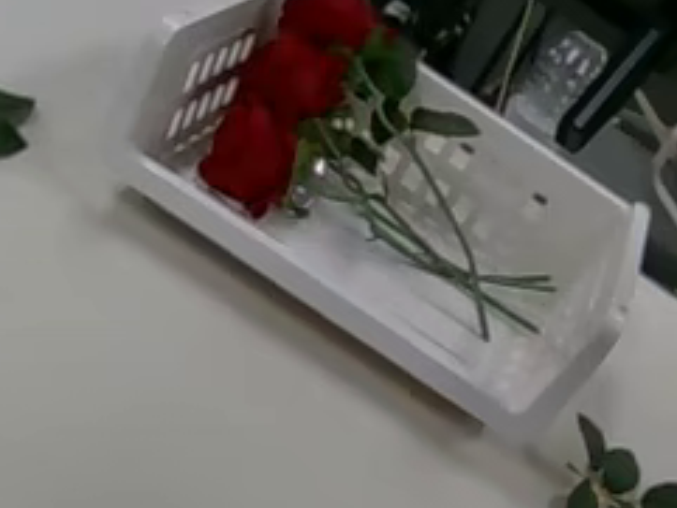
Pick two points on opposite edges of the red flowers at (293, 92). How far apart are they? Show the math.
Actual size: about 7.2 cm
Opposite edges: (245, 64), (328, 112)
Apparent size = sqrt((328 - 245)^2 + (112 - 64)^2) = 96 px
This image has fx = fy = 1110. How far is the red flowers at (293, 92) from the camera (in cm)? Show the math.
Distance = focal length * actual size / apparent size = 1110 * 7.2 / 96 = 83.2 cm
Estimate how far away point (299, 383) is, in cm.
71.4
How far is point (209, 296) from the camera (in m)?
0.74
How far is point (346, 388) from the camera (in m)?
0.73
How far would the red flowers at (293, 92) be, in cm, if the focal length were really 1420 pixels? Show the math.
Distance = focal length * actual size / apparent size = 1420 * 7.2 / 96 = 106.5 cm
